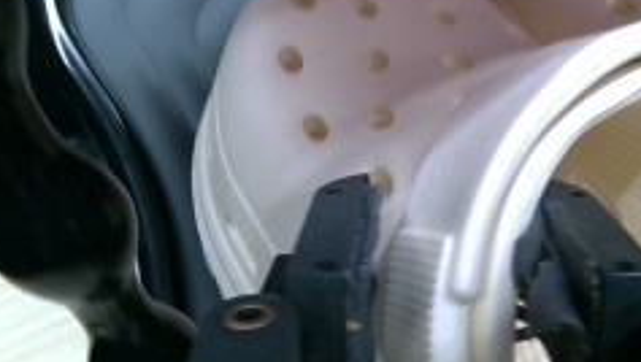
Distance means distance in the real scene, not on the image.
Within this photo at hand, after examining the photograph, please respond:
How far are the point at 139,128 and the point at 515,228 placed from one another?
0.17m

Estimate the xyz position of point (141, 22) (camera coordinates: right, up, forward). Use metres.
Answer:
(-0.069, 0.062, 0.244)

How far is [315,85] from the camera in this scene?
0.479ft

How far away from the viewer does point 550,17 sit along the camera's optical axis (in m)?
0.17

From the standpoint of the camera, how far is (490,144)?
85mm

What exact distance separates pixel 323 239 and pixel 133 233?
0.082ft

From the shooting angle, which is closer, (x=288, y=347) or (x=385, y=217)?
(x=288, y=347)

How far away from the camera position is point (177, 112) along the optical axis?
228mm

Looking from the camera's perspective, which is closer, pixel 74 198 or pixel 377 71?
pixel 74 198

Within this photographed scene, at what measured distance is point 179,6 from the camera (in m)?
0.25

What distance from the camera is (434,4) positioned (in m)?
0.16

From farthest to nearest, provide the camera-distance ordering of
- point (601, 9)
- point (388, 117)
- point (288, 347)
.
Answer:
point (601, 9) > point (388, 117) > point (288, 347)

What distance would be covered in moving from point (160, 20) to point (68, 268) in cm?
19.2

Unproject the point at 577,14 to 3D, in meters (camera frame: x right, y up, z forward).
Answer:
(0.077, 0.050, 0.168)

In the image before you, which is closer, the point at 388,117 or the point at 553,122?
the point at 553,122

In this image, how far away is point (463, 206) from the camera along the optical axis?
8.3 cm

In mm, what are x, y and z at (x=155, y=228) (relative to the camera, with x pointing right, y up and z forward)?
(-54, -16, 205)

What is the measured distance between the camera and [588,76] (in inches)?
3.32

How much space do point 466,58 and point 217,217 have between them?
7.7 cm

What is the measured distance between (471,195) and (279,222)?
0.200 ft

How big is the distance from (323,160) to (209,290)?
0.08 m

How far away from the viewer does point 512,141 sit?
0.08 metres

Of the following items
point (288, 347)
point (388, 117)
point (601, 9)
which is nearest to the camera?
point (288, 347)
